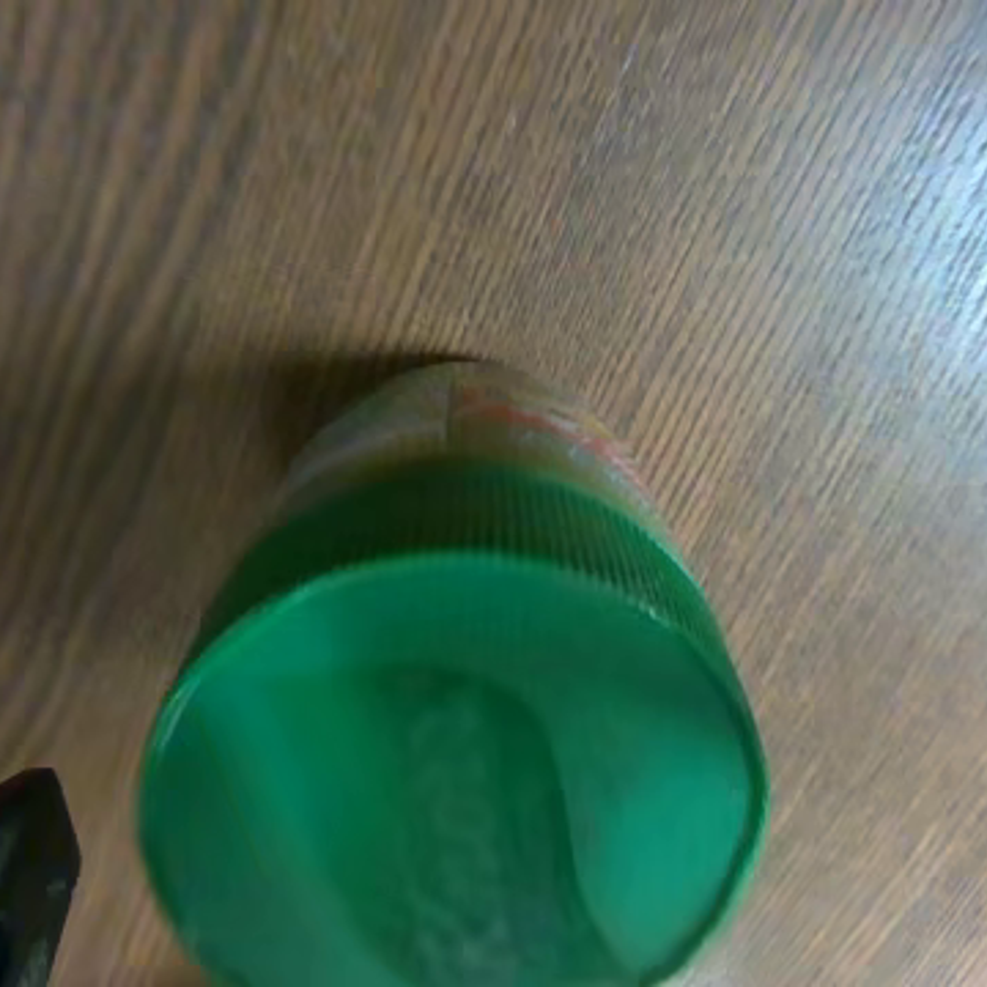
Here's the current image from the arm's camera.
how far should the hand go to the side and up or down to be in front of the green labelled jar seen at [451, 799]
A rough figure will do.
Left: 0.01 metres, then up: 0.00 metres

